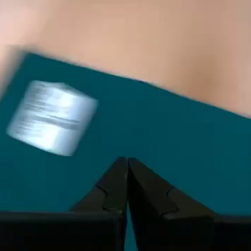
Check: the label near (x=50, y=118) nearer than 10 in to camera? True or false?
True.
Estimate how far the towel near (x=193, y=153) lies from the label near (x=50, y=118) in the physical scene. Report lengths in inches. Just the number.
4.6
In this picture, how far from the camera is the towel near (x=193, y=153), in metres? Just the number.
0.184
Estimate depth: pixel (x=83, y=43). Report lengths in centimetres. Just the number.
20.2
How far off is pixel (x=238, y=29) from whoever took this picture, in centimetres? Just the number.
23.8
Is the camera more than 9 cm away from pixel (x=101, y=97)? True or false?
True.
